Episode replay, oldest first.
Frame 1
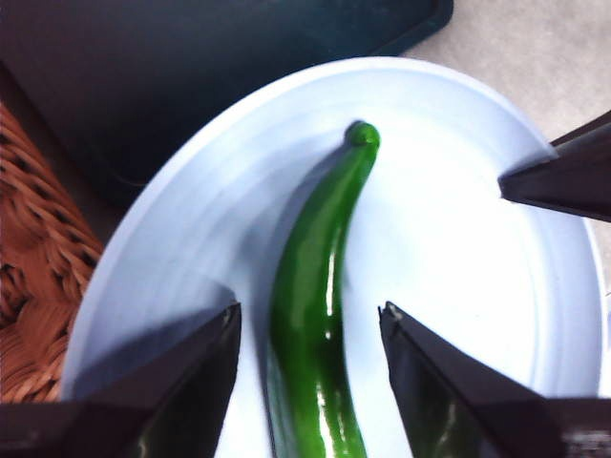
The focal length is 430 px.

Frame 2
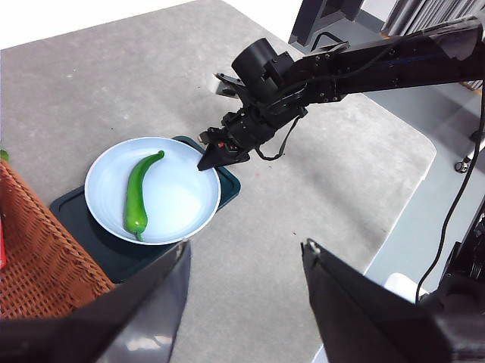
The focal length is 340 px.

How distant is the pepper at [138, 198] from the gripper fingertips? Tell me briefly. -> 43.8 cm in a straight line.
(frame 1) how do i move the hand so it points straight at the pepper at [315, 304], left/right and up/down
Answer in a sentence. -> Go 0.0 cm to the left and 0.7 cm up.
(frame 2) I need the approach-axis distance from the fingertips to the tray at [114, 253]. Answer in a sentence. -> That'd be 31.0 cm.
